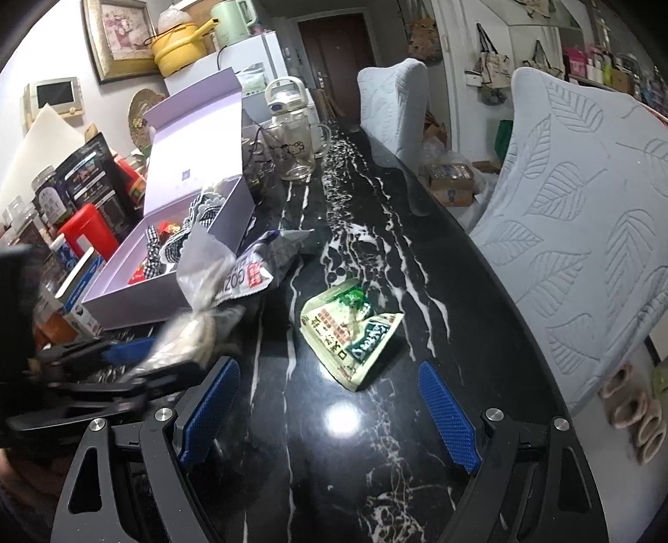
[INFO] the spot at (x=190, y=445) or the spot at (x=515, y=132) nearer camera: the spot at (x=190, y=445)
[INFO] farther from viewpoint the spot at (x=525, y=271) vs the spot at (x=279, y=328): the spot at (x=525, y=271)
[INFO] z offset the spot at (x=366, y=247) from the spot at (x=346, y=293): 67 mm
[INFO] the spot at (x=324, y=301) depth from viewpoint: 202 mm
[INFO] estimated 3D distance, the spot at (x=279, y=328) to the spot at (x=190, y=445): 153 mm
